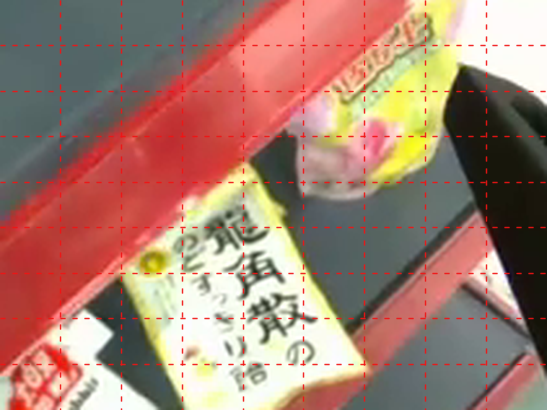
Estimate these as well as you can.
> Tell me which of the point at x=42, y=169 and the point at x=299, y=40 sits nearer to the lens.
the point at x=42, y=169
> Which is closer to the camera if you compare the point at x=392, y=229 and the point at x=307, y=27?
the point at x=307, y=27
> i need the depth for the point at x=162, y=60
0.258 meters
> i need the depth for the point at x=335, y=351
0.634 meters
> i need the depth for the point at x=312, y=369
0.627 meters
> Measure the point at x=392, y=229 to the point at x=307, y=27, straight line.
0.430 meters
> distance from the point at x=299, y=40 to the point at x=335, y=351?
0.381 meters
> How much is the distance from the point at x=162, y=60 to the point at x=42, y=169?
0.049 meters
